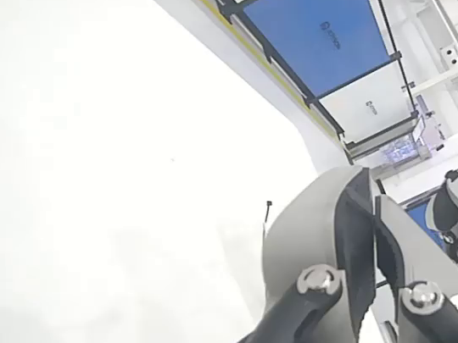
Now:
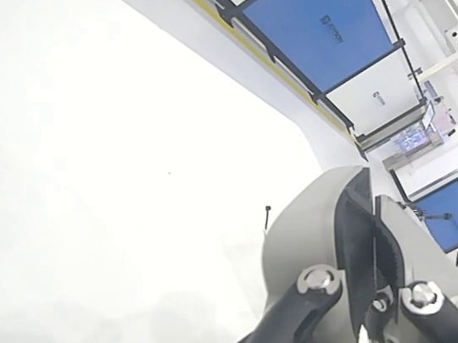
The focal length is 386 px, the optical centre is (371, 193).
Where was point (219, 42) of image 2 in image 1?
[219, 38]
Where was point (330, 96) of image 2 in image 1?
[323, 101]
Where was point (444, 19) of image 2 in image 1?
[439, 36]
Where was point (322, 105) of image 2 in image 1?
[315, 109]
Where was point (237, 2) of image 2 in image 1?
[237, 0]
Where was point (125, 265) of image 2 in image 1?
[121, 251]
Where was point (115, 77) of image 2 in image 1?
[122, 62]
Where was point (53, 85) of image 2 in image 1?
[62, 64]
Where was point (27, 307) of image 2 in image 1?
[23, 285]
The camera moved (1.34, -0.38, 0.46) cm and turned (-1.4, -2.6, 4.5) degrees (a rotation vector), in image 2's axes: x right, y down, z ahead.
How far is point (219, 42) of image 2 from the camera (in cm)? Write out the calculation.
In image 1: (219, 38)
Lens distortion: small
Corrected for the turn = (219, 38) rotated by (1.4, 2.6, -4.5) degrees = (226, 41)
Disparity in x = 226 - 219 = 7 px, too small to triangulate
Depth by eye ≈ 202.6 cm
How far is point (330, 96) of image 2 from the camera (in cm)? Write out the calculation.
In image 1: (323, 101)
Lens distortion: small
Corrected for the turn = (323, 101) rotated by (1.4, 2.6, -4.5) degrees = (333, 95)
Disparity in x = 333 - 330 = 3 px, too small to triangulate
Depth by eye ≈ 349.7 cm
